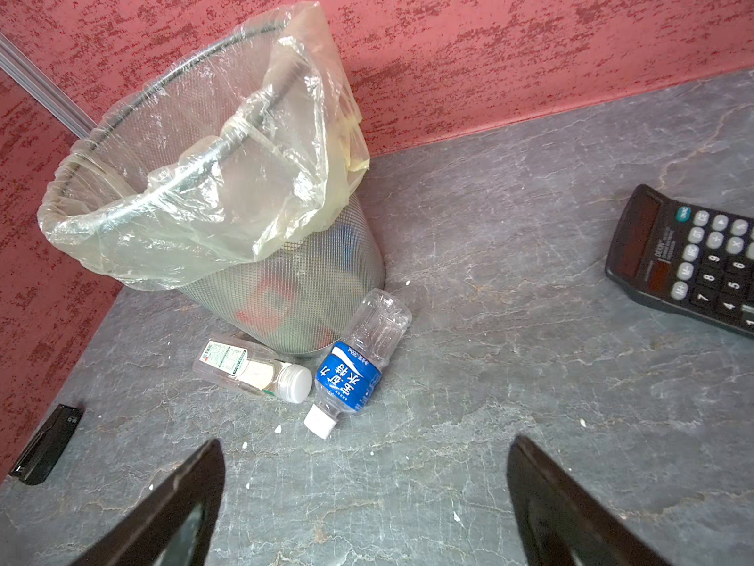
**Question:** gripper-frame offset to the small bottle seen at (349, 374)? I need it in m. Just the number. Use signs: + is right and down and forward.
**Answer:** [-0.009, 0.148, 0.191]

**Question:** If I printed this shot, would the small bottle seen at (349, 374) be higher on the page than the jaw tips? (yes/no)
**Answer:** Yes.

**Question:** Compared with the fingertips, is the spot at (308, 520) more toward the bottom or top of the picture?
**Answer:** Bottom.

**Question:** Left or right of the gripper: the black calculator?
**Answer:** right

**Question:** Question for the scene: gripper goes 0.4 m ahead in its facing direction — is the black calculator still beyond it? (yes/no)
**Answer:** No.

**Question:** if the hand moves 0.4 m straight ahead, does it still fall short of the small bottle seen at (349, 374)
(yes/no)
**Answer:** No.

